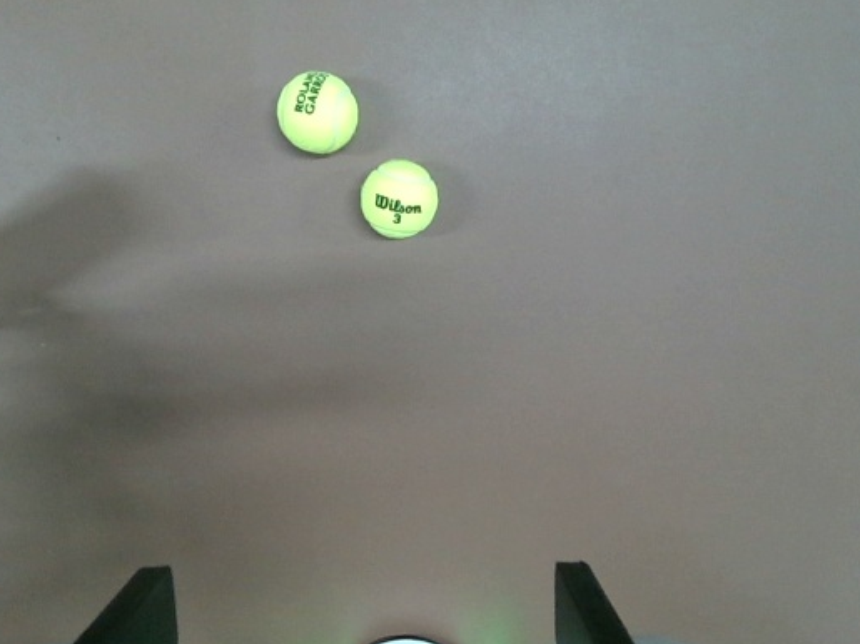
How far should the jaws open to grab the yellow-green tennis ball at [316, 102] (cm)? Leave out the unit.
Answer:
6.6
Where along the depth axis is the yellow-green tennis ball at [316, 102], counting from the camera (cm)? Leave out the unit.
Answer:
52.0
